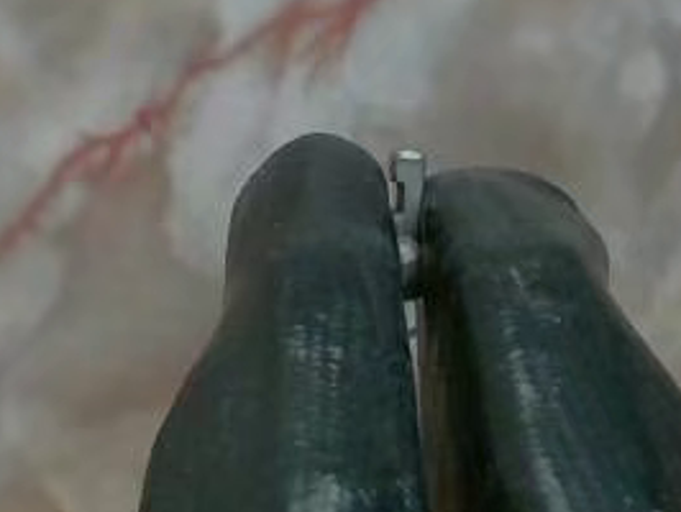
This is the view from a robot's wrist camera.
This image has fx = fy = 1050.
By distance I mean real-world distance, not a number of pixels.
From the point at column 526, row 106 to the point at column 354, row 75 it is 67 millimetres.
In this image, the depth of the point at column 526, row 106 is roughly 308 millimetres.
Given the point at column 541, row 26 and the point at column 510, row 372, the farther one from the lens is the point at column 541, row 26.
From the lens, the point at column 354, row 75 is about 266 millimetres away.
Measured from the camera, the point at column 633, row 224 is 359 millimetres away.
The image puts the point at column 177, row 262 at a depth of 252 millimetres.
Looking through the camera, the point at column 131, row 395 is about 257 millimetres away.
